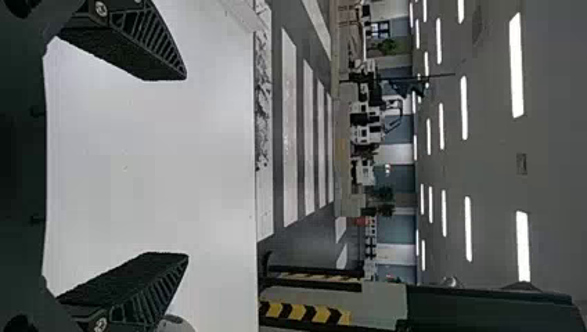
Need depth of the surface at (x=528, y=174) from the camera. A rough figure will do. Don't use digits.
three hundred forty-four centimetres

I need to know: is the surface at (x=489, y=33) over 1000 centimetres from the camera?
no

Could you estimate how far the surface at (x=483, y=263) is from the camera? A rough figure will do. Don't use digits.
four hundred ninety-nine centimetres

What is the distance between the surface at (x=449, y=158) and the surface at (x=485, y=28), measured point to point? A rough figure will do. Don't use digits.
three hundred forty-seven centimetres

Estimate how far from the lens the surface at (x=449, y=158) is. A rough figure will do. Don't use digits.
seven hundred forty-eight centimetres

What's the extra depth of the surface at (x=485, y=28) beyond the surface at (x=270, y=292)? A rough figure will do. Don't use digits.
two hundred twenty centimetres

